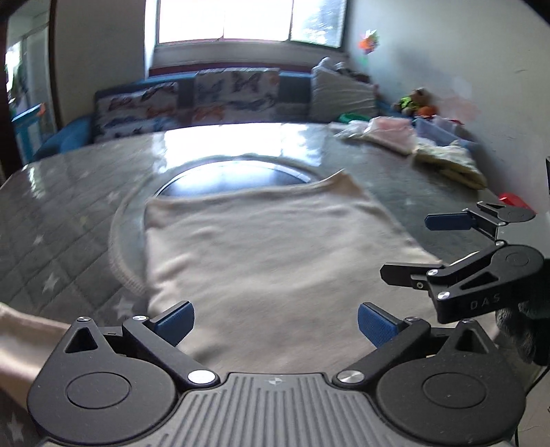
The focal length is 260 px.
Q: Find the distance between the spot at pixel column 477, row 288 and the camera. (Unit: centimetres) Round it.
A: 11
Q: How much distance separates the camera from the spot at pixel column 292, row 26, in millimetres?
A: 2064
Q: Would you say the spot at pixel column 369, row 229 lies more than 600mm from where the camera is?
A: No
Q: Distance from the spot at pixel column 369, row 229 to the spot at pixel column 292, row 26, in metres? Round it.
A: 2.94
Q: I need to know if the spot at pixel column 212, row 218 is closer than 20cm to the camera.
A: No
